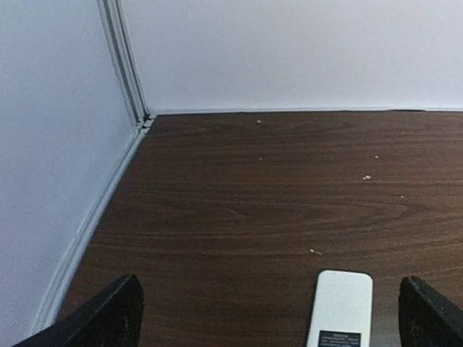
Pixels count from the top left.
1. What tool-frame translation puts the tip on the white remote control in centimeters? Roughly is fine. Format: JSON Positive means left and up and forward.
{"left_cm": -7, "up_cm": -16, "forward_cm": 10}
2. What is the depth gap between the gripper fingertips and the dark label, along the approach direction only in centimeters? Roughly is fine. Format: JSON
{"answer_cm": 7}
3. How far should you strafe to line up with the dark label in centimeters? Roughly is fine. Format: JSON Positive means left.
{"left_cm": -5}
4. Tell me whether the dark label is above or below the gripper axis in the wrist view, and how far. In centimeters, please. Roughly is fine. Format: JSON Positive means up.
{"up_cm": -16}
